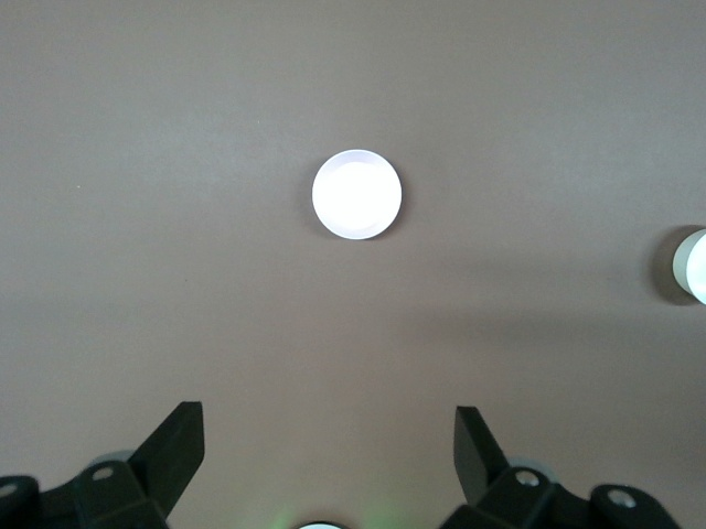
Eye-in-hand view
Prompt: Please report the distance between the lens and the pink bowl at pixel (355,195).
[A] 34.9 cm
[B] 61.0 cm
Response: [B] 61.0 cm

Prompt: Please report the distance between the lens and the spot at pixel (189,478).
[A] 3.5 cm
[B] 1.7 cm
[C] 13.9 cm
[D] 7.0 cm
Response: [C] 13.9 cm

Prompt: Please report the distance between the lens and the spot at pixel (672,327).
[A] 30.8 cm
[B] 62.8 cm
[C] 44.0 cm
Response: [B] 62.8 cm

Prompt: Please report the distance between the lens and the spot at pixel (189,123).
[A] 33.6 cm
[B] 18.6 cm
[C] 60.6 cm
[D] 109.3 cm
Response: [C] 60.6 cm

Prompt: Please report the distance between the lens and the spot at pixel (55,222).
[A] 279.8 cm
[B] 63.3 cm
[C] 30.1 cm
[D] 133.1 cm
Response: [B] 63.3 cm

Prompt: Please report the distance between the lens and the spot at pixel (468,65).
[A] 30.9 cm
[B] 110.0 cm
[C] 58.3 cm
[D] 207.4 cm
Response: [C] 58.3 cm

